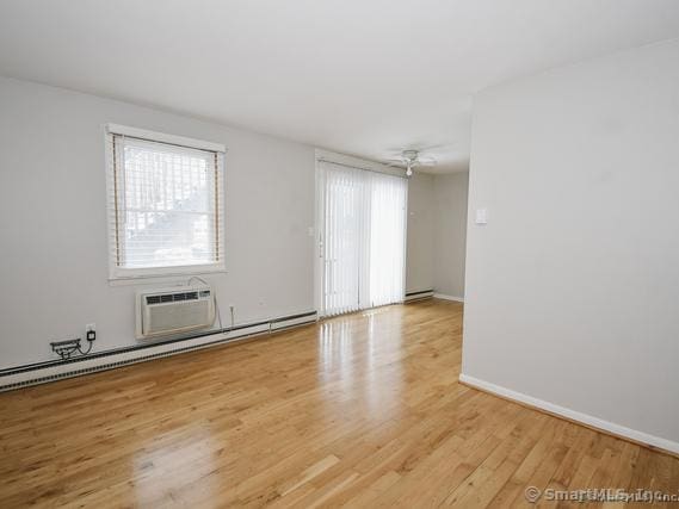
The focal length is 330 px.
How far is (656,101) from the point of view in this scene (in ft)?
6.67

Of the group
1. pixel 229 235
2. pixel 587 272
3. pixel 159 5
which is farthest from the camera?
pixel 229 235

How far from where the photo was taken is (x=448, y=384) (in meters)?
2.96

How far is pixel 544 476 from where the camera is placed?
184 centimetres

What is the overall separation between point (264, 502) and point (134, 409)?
1.49 meters

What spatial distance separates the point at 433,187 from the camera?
23.2 ft

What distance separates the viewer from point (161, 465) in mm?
1921

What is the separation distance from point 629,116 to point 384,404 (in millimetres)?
2644

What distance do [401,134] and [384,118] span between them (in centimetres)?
60

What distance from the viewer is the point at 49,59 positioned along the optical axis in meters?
2.44

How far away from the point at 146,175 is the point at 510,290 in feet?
11.9

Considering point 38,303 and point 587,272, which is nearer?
point 587,272

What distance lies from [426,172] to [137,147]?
16.9ft

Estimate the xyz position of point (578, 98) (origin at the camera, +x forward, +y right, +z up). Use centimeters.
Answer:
(231, 170, 111)

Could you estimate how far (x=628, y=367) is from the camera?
2178mm

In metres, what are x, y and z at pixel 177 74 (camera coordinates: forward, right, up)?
(2.65, -1.30, 1.44)

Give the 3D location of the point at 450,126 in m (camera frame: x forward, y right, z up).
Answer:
(3.83, 1.30, 1.49)

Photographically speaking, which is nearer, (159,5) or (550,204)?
(159,5)

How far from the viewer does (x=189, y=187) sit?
3.70m

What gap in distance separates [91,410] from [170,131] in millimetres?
2694

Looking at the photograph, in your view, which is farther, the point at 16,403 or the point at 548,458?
the point at 16,403

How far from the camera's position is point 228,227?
13.2 ft

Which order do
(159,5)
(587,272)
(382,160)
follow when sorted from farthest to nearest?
(382,160) > (587,272) > (159,5)
